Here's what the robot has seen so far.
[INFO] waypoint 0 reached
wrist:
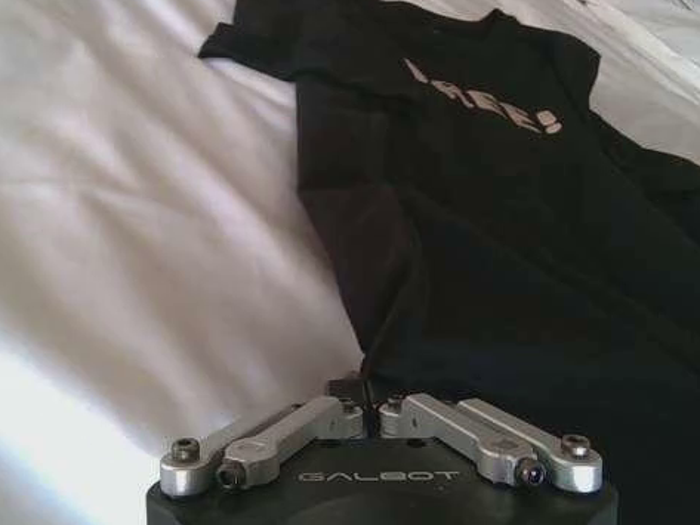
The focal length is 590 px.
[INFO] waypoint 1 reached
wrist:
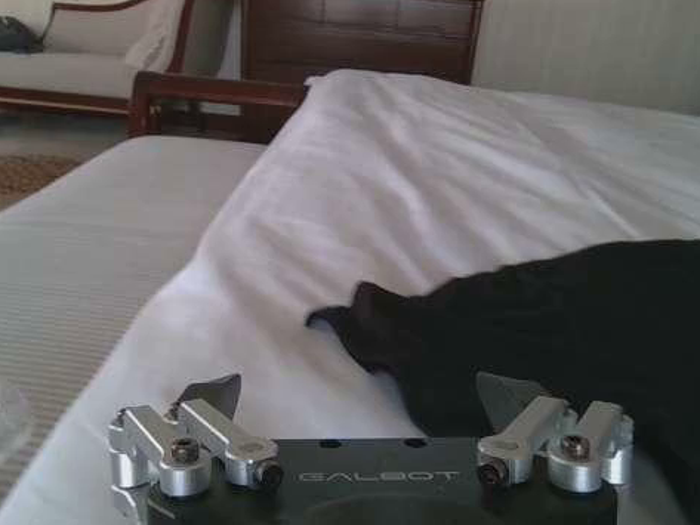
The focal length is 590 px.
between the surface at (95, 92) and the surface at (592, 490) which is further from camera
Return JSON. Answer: {"estimate": "surface at (95, 92)"}
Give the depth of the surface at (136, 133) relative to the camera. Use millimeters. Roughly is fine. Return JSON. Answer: {"estimate_mm": 1480}
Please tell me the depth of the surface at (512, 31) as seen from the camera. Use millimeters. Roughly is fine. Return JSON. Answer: {"estimate_mm": 3170}
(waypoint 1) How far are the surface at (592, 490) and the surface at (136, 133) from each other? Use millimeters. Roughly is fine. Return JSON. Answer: {"estimate_mm": 1529}
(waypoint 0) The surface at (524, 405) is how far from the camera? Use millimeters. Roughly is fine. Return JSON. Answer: {"estimate_mm": 258}
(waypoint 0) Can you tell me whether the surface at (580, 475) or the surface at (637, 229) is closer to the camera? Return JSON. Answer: {"estimate": "surface at (580, 475)"}
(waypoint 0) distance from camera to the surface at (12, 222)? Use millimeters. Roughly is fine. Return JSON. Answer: {"estimate_mm": 227}
